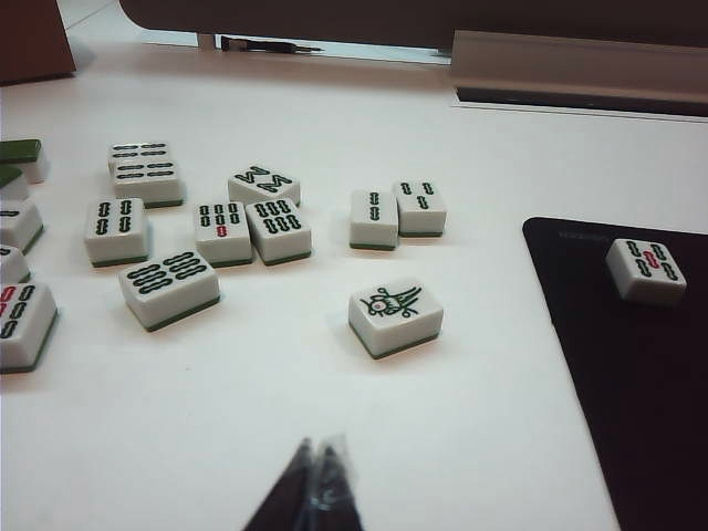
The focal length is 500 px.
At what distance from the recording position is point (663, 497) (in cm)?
21.6

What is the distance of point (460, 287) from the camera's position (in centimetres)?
32.2

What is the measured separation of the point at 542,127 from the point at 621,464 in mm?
403

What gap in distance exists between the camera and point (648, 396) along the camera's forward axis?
0.26 metres

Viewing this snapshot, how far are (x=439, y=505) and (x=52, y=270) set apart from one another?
0.26m

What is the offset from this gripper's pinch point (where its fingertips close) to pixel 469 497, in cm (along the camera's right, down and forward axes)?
(5.4, 5.9, 11.8)

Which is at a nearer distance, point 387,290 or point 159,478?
point 159,478

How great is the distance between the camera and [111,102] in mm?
517

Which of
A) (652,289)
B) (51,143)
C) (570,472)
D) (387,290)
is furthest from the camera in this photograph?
(51,143)

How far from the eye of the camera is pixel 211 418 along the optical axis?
0.23 m

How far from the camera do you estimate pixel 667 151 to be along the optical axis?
51.6 cm

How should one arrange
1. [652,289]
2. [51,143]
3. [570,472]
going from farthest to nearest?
[51,143] → [652,289] → [570,472]

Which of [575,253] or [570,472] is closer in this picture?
[570,472]

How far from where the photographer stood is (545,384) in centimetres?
26.4

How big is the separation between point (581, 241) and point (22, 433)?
35.4cm

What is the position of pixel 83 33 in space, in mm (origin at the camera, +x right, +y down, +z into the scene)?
(-389, -324, 699)

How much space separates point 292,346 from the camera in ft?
0.89

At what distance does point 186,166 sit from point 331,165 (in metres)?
0.12

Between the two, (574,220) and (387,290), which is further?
(574,220)

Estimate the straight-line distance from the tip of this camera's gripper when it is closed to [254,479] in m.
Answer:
0.13

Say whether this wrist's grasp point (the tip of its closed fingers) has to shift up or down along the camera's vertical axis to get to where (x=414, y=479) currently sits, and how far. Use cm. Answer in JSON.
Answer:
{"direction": "down", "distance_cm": 5.4}

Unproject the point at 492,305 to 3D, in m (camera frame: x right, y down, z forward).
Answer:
(0.080, 0.024, 0.309)

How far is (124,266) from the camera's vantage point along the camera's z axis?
315mm

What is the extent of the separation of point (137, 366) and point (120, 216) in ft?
0.37

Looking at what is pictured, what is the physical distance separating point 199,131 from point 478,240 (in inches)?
11.26

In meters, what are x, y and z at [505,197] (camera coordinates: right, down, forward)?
(0.117, -0.058, 0.417)

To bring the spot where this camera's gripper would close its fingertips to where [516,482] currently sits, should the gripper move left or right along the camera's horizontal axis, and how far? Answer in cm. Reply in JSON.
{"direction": "right", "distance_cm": 7.6}
